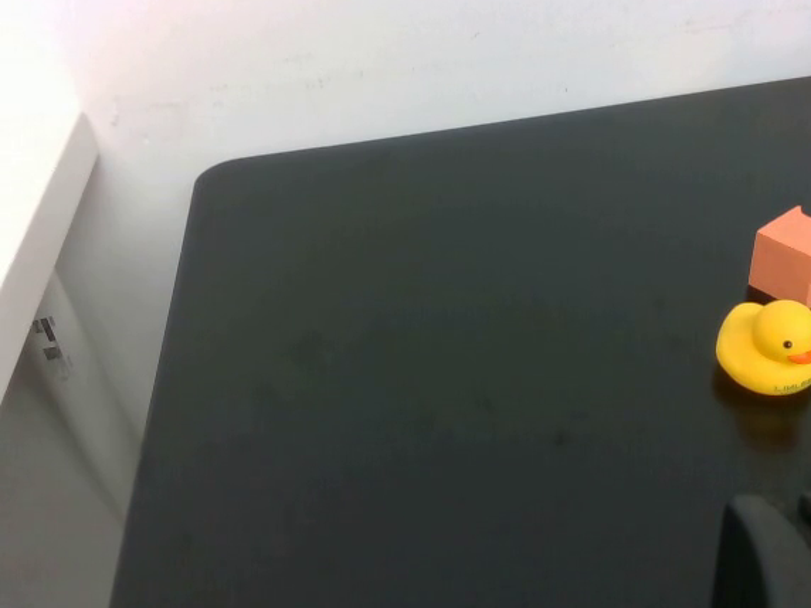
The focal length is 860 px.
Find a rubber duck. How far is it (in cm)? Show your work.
Pixel: (767, 347)
Endpoints: (768, 304), (768, 394)
Span in the image = 394 - 304 = 90 px
Real span ≈ 4.4 cm
Depth = focal length * real span / span in the image = 860 * 4.4 / 90 = 42.0 cm
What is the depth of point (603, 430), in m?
0.419
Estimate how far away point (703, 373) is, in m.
0.443
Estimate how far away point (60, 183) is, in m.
0.584
